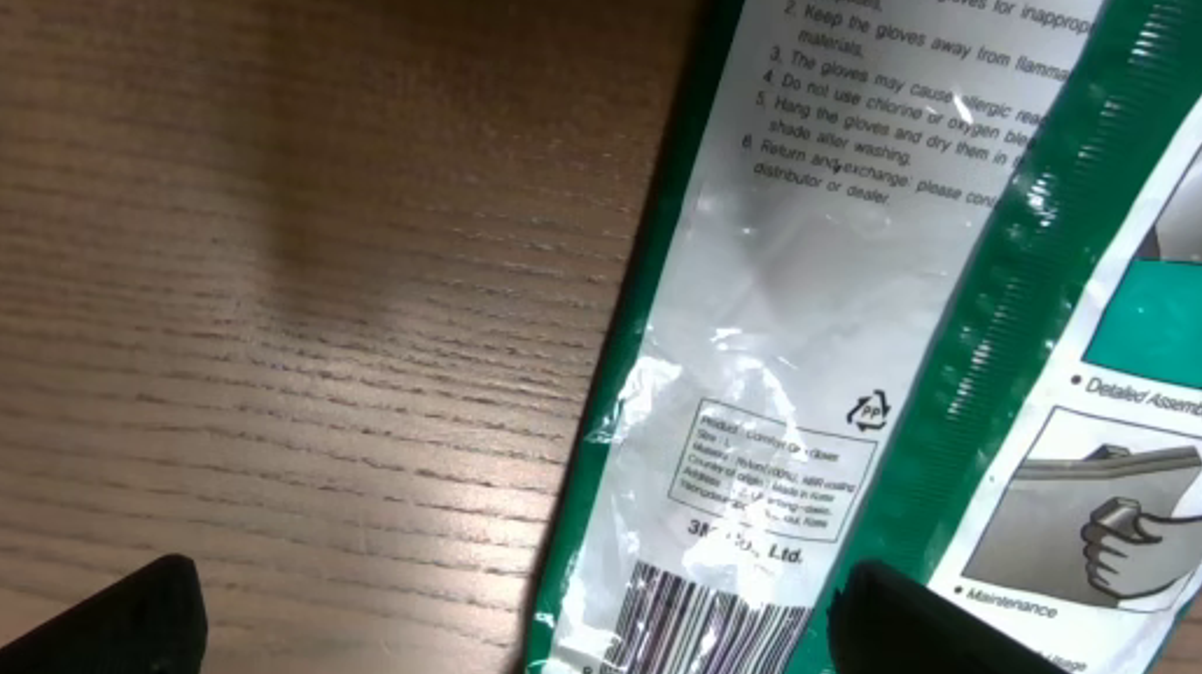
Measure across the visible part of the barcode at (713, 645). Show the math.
Real span ≈ 3.6 cm
Edge pixels: (620, 619), (786, 666)
Span in pixels = √((786 − 620)² + (666 − 619)²) = 173 px
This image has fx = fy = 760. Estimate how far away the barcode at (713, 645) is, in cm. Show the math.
Distance = focal length × real span / span in pixels = 760 × 3.6 / 173 = 15.8 cm
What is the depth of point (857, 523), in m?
0.146
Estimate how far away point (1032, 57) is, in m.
0.116
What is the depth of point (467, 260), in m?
0.140
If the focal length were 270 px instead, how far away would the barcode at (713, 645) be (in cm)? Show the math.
Distance = focal length × real span / span in pixels = 270 × 3.6 / 173 = 5.6 cm
